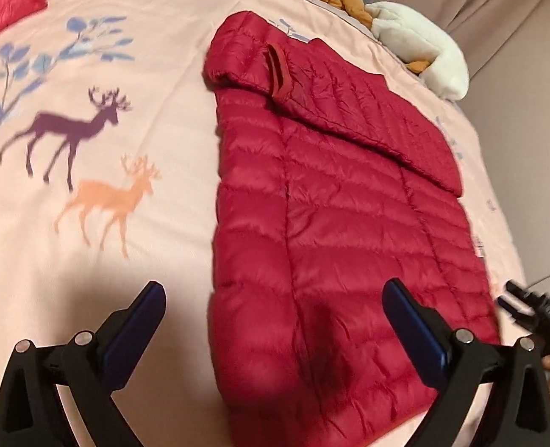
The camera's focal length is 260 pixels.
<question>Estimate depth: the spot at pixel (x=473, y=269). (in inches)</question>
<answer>It's 11 in away.</answer>
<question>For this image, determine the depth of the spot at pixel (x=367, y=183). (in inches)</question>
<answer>That's 10 in.</answer>
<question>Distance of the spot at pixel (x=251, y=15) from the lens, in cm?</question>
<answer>I'd estimate 27 cm.</answer>
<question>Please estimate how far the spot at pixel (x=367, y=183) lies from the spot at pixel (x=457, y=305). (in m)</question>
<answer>Just about 0.15 m.</answer>
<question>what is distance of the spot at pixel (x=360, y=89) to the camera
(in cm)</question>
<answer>It's about 29 cm away.</answer>
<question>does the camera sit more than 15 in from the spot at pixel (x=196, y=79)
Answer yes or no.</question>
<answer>No.</answer>
